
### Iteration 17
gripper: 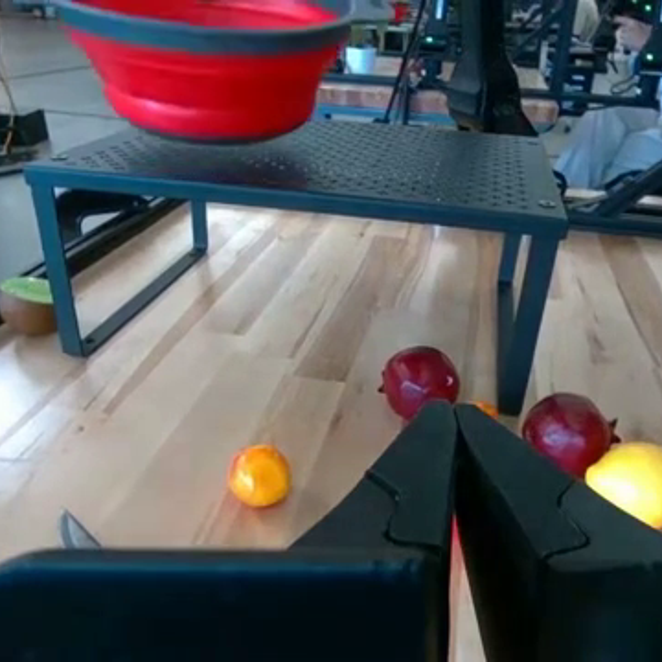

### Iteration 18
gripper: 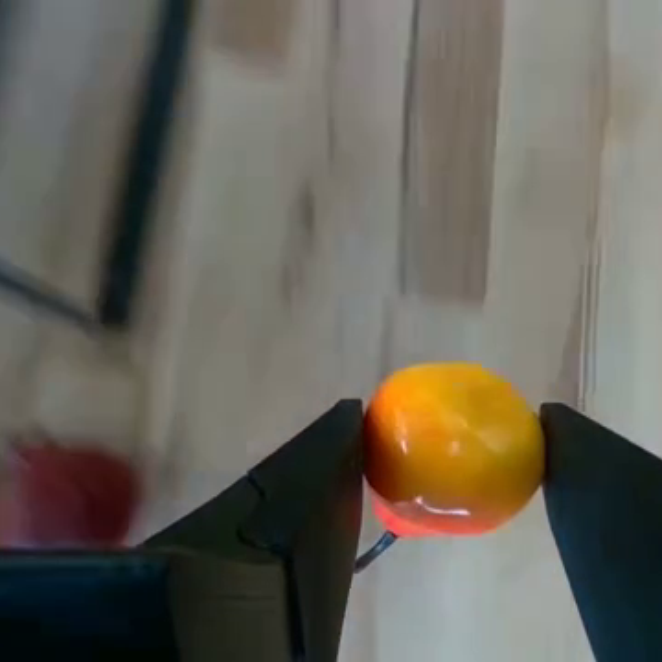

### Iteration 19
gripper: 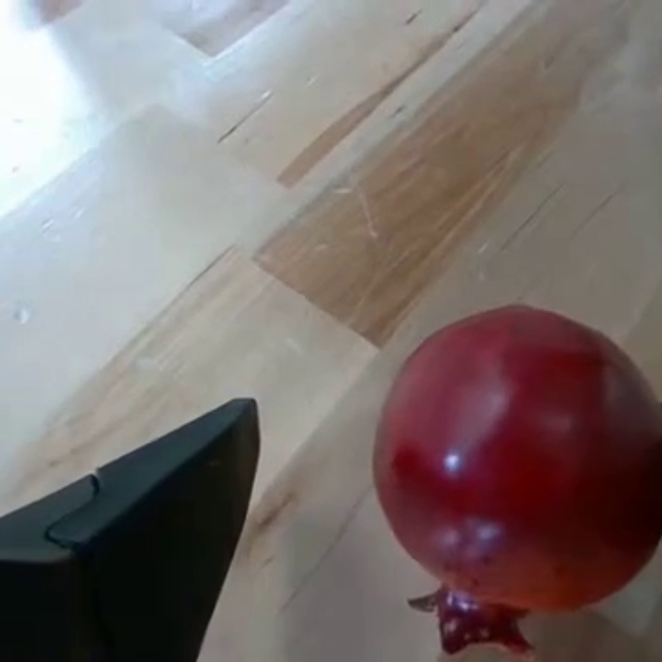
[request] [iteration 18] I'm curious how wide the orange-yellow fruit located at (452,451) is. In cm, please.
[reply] 2.8
